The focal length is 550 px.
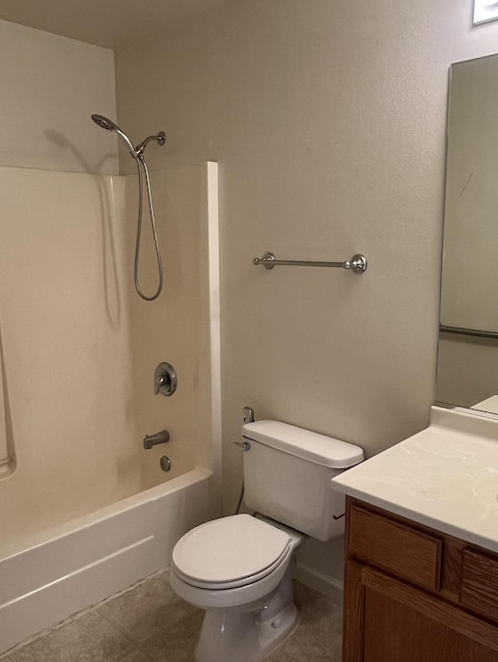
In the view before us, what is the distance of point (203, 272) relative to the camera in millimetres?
2457

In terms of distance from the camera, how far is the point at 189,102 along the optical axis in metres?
2.46

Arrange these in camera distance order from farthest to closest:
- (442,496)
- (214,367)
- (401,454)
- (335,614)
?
(214,367), (335,614), (401,454), (442,496)

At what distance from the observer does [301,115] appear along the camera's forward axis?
2022 millimetres

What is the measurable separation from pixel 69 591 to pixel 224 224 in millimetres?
1572

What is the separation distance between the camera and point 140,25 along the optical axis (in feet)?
8.10

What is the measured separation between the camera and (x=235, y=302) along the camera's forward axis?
239cm

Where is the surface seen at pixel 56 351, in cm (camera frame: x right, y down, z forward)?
(-91, 10, 268)

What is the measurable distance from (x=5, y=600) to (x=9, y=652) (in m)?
0.19

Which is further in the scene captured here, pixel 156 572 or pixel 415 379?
pixel 156 572

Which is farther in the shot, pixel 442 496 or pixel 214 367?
pixel 214 367

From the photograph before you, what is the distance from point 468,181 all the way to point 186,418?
1.66 meters

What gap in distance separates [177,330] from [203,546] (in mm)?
1095

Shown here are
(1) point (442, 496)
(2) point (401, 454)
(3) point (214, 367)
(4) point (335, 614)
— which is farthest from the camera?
(3) point (214, 367)

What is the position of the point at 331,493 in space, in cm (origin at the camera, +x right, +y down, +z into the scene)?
(29, 57, 192)

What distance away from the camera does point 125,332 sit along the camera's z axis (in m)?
2.92

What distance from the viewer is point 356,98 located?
1.84 metres

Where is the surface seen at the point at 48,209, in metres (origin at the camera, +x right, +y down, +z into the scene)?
(-0.93, -0.56, 2.61)

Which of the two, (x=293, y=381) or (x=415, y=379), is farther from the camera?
(x=293, y=381)

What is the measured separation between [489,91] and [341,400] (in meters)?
1.11

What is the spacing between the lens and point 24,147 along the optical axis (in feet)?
8.58

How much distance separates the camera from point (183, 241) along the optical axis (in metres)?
2.57

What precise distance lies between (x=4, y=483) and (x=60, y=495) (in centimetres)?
28
